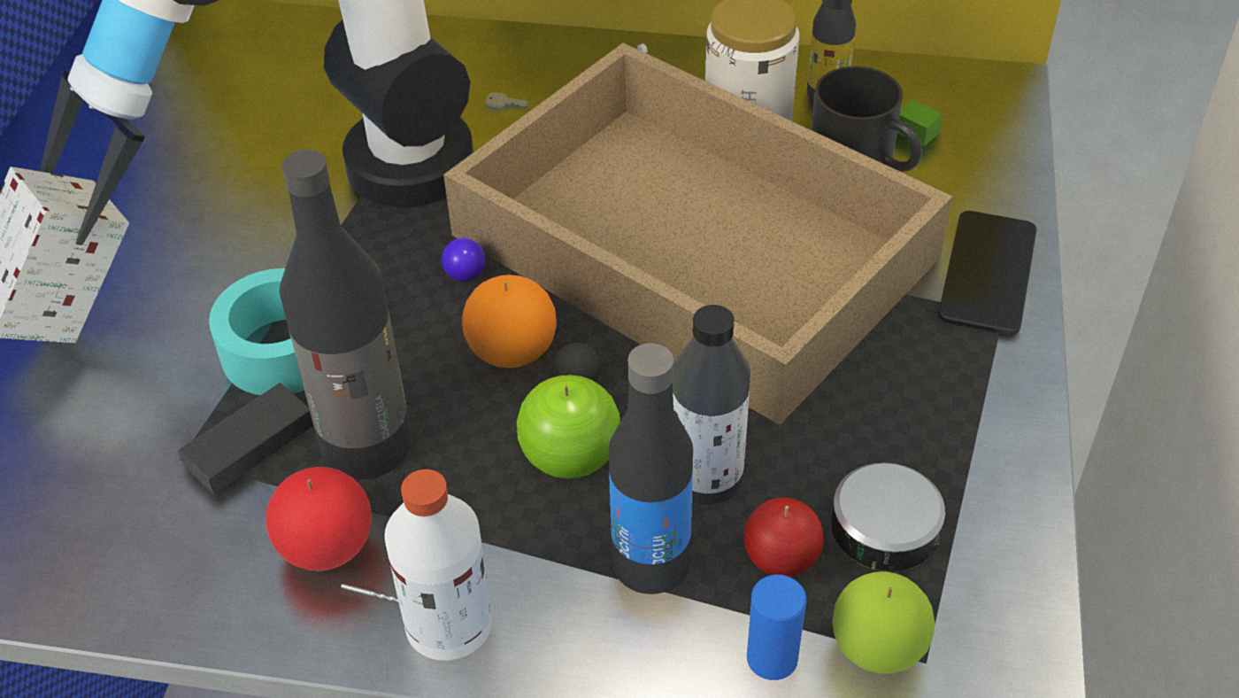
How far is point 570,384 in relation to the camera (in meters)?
1.163

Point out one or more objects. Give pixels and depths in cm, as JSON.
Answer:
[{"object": "cylinder", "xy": [775, 626], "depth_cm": 101.2}]

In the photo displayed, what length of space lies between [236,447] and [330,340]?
17.7 centimetres

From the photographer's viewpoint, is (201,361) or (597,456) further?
(201,361)

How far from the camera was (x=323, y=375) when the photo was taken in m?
1.107

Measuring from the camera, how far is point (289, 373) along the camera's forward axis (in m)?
1.245

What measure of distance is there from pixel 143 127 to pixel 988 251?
0.861 meters

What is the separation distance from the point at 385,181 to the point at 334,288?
14.50 inches

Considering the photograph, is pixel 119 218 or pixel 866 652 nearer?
pixel 866 652

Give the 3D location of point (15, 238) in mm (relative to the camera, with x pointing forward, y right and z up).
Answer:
(1209, -498, 91)

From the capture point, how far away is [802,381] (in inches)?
48.16

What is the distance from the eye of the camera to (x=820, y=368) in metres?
1.244

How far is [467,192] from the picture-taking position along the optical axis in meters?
1.334

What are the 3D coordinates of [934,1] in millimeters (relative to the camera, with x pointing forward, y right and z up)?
(1618, 347, 384)

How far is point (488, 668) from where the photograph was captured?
107.6 centimetres

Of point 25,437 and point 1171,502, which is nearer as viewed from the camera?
point 25,437

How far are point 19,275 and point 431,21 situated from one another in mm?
602

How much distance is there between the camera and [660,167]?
1.455m
